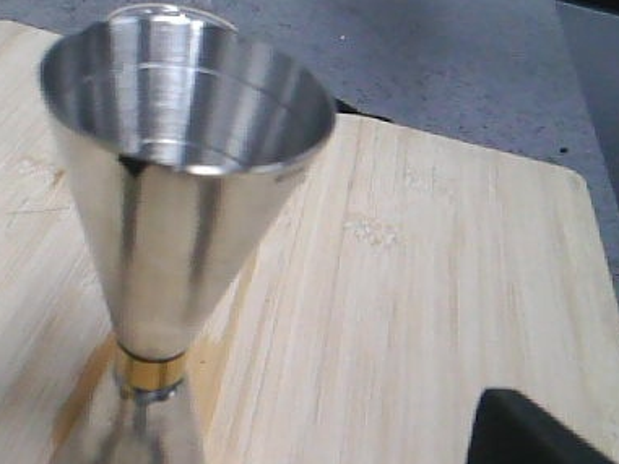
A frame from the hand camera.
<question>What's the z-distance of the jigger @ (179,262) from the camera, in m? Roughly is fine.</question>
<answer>0.13 metres</answer>
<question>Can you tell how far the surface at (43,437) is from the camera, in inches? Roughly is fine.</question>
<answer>8 inches</answer>
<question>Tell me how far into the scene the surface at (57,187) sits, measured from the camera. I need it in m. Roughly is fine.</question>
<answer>0.28 metres</answer>
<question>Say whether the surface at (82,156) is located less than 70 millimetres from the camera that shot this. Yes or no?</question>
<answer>no</answer>
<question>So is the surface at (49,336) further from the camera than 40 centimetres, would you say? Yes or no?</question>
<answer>no</answer>
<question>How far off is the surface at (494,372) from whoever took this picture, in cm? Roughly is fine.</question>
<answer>26 centimetres</answer>
